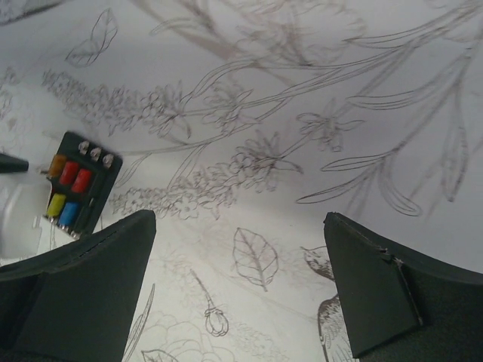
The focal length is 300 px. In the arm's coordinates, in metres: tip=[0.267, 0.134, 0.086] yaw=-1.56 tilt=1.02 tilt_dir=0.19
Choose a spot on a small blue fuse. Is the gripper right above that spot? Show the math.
Small blue fuse: at (68, 216)
Where the gripper would land: (266, 218)
Error right in the image ~ -0.161 m
Error up in the image ~ 0.002 m
Image right, in the arm's axes = (cos(yaw), sin(yaw)) = (cos(-1.56), sin(-1.56)) = (0.011, -1.000)
Image up, in the arm's axes = (-sin(yaw), cos(yaw)) = (1.000, 0.011)
Move = error right * image right + error up * image up = -0.161 * (0.011, -1.000) + 0.002 * (1.000, 0.011) = (0.000, 0.161) m
Goal = tip + move = (0.267, 0.134) + (0.000, 0.161) = (0.267, 0.295) m
Length of the move = sqrt(0.000**2 + 0.161**2) = 0.161 m
Lined up (within 0.02 m)? 0.161 >= 0.02, so no
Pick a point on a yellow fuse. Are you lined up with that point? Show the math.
Yellow fuse: at (57, 201)
Where the gripper would land: (266, 218)
Error right in the image ~ -0.173 m
Error up in the image ~ 0.014 m
Image right, in the arm's axes = (cos(yaw), sin(yaw)) = (cos(-1.56), sin(-1.56)) = (0.011, -1.000)
Image up, in the arm's axes = (-sin(yaw), cos(yaw)) = (1.000, 0.011)
Move = error right * image right + error up * image up = -0.173 * (0.011, -1.000) + 0.014 * (1.000, 0.011) = (0.012, 0.173) m
Goal = tip + move = (0.267, 0.134) + (0.012, 0.173) = (0.279, 0.307) m
Length of the move = sqrt(0.012**2 + 0.173**2) = 0.173 m
Lined up (within 0.02 m)? 0.173 >= 0.02, so no
